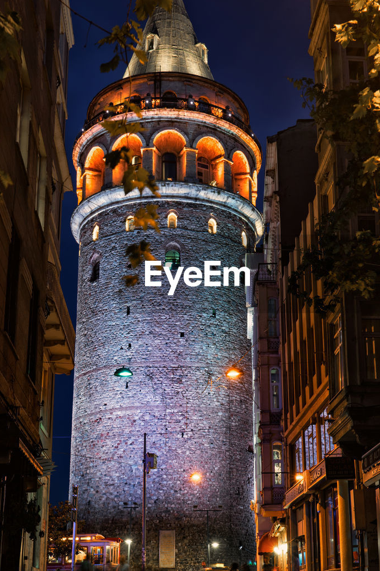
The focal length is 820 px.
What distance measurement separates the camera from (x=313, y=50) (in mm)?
22580

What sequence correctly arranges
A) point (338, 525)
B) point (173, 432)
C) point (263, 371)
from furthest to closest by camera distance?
point (173, 432)
point (263, 371)
point (338, 525)

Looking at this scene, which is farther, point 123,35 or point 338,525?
point 338,525

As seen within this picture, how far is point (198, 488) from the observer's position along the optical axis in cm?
4178

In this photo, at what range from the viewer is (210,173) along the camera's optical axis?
1932 inches

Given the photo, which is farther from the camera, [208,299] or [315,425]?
[208,299]

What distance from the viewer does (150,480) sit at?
41398 millimetres

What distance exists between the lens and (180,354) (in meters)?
43.3

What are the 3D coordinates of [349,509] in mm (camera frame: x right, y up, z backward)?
(3942, -5510, -20240)

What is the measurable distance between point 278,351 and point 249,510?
1296cm

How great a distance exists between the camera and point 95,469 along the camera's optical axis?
4280 cm

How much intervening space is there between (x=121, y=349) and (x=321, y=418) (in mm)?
21566

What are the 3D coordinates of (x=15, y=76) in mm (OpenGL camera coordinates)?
(-2941, 3516, -13699)

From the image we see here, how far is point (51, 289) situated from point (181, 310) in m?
23.6

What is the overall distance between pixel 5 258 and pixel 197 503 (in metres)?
31.1

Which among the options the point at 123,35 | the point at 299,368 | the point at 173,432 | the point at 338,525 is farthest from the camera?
the point at 173,432

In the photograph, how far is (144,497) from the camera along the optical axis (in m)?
38.3

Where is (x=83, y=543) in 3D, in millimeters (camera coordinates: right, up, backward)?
(-4787, -11596, -36922)

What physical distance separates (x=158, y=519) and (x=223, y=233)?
53.5 feet

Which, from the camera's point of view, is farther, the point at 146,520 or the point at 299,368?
the point at 146,520

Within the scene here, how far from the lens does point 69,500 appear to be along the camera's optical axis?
44.6 m

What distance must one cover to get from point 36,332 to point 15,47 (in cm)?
1162

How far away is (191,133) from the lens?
4756cm
